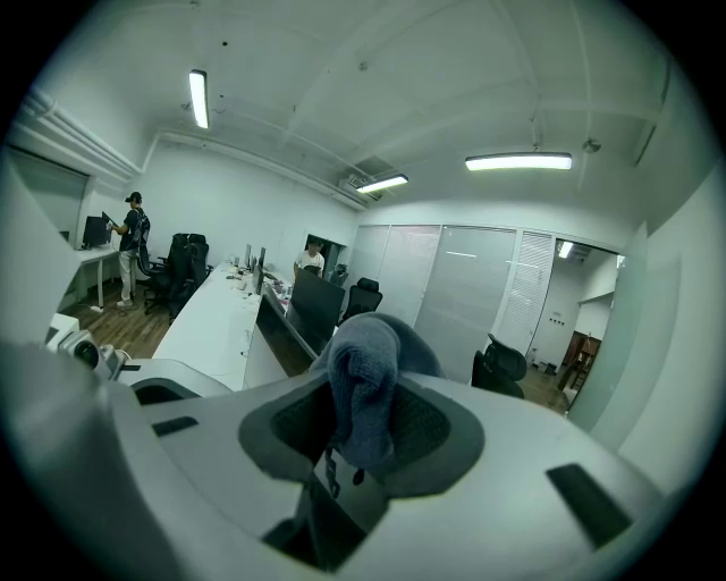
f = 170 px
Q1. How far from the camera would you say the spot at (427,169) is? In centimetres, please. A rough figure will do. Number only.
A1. 286

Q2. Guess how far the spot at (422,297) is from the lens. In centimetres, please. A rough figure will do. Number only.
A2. 276

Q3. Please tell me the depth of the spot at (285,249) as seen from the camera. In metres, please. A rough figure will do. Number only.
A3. 3.65

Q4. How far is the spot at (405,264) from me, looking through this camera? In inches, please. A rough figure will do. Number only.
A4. 122

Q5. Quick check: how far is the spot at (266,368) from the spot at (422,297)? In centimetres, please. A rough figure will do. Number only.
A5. 279

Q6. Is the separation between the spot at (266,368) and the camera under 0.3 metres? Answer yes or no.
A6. Yes.

